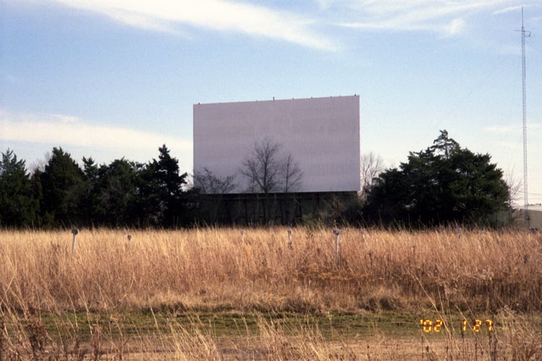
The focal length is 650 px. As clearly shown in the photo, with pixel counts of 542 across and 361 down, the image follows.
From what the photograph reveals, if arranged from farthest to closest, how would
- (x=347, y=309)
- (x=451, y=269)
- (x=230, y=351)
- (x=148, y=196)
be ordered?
(x=148, y=196) > (x=451, y=269) > (x=347, y=309) > (x=230, y=351)

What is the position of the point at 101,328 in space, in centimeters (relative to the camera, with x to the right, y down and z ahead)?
(-166, 145, 635)

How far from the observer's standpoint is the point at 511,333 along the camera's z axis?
17.9 ft

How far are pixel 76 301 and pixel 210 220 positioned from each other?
2523 cm

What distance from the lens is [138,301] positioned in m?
10.8

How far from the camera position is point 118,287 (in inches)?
462

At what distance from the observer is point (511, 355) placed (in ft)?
17.6

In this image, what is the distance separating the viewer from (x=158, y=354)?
6012 mm

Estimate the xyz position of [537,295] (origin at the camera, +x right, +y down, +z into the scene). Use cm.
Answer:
(453, 196, 1096)

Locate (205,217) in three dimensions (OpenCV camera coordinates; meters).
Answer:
(-3.69, 2.07, 36.47)

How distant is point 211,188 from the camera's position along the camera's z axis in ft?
133

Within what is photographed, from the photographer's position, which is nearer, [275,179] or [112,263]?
[112,263]

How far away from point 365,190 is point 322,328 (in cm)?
3240

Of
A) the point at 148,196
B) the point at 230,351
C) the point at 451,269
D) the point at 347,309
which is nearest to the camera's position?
the point at 230,351

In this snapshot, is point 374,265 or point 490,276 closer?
point 490,276

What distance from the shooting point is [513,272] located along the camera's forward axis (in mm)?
11750

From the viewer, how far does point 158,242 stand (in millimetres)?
16328

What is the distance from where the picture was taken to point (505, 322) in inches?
259

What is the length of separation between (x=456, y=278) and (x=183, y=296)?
478 cm

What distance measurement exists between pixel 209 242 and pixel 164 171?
22787 mm

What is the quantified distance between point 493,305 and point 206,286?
16.8ft

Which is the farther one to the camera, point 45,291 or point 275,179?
point 275,179

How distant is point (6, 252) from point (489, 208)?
24377mm
